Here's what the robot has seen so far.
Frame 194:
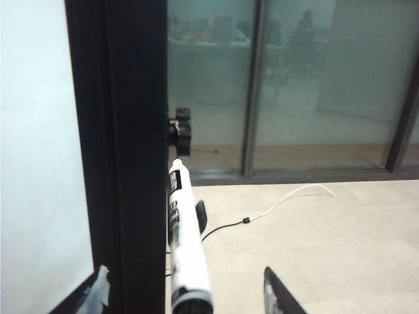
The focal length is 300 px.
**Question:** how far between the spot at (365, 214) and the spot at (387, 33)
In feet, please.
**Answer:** 3.3 ft

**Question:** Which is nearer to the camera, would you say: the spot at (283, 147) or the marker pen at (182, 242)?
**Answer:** the marker pen at (182, 242)

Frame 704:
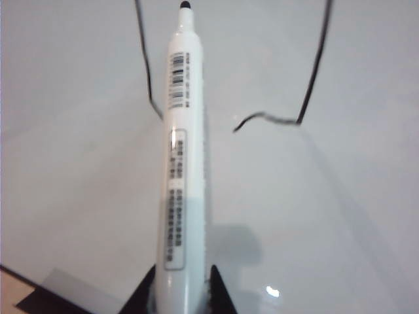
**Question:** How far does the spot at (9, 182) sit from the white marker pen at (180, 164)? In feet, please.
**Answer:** 1.1 ft

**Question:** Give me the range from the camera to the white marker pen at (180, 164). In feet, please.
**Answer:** 0.3 ft

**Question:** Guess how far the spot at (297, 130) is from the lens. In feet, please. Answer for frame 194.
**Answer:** 6.0 ft

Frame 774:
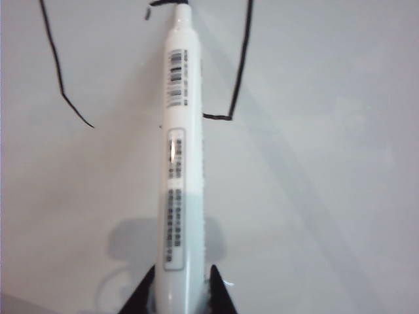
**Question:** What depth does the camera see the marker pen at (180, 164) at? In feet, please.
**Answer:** 0.3 ft

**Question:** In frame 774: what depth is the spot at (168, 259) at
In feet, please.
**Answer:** 0.3 ft

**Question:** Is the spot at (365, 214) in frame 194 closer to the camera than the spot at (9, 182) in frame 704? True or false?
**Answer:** false

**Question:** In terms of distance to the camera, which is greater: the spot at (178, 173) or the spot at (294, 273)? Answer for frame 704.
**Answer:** the spot at (294, 273)

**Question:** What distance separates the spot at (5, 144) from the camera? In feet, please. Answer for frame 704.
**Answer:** 1.0 ft

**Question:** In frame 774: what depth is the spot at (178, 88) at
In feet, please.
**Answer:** 0.3 ft

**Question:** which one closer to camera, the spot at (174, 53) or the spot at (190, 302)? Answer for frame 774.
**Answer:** the spot at (190, 302)

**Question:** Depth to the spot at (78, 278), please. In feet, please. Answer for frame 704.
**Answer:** 1.3 ft

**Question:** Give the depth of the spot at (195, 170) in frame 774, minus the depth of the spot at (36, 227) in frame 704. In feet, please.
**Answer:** -0.9 ft

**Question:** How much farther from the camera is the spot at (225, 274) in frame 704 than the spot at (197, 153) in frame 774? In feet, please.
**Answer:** 0.5 ft

